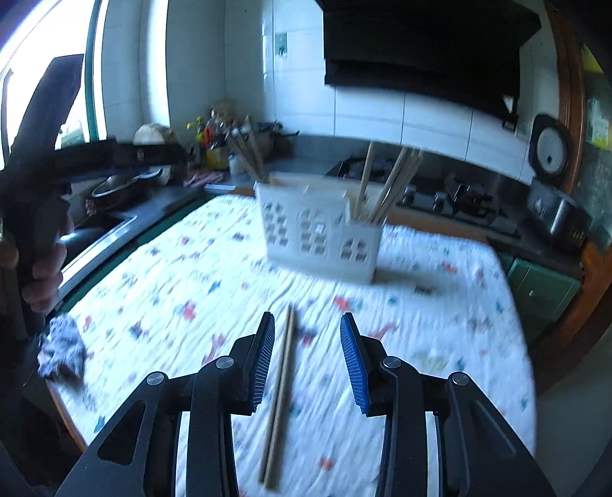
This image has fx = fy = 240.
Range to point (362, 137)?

100.8 cm

